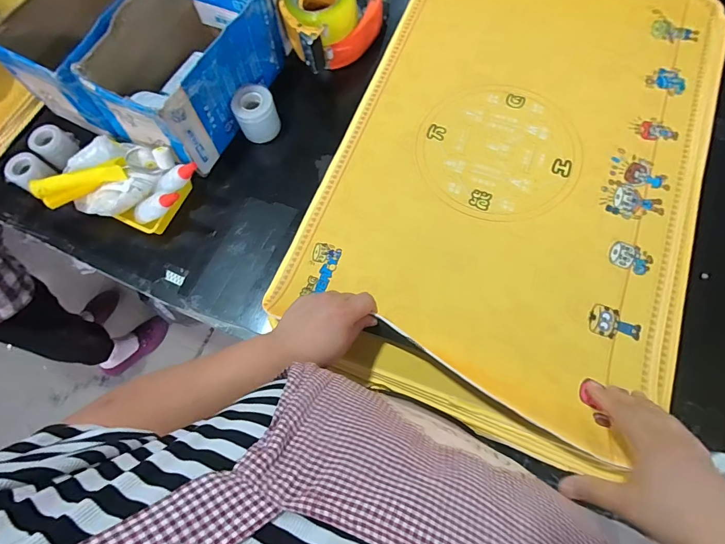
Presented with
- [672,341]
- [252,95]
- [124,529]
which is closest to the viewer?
[124,529]

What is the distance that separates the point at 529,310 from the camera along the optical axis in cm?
52.4

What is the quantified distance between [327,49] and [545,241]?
0.458m

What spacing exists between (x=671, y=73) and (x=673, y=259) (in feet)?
1.087

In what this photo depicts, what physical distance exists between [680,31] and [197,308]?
0.918 meters

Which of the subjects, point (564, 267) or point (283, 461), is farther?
point (564, 267)

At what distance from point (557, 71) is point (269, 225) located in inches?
21.37

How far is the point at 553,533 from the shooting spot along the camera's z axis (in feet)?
0.765

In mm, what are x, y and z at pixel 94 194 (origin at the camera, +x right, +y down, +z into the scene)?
(-414, -120, 584)

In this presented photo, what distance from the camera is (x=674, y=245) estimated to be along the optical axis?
1.788 ft

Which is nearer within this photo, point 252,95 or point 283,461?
point 283,461

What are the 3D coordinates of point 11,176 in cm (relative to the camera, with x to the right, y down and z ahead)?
(-55.3, -15.0, 59.1)

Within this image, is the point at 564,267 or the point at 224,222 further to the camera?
the point at 224,222

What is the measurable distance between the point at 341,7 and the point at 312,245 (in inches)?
16.14

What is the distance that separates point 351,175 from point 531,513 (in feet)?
1.587

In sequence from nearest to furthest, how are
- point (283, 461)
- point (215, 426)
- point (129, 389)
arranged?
point (283, 461), point (215, 426), point (129, 389)

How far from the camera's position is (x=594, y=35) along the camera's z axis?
0.682m

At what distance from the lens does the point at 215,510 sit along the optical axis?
0.576 ft

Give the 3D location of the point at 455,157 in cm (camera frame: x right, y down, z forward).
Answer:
(14.2, -17.7, 60.6)

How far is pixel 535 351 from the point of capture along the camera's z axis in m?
0.498

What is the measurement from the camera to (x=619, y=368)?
48.9 centimetres

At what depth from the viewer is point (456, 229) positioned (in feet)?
1.866

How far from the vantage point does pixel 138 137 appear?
1.995 ft
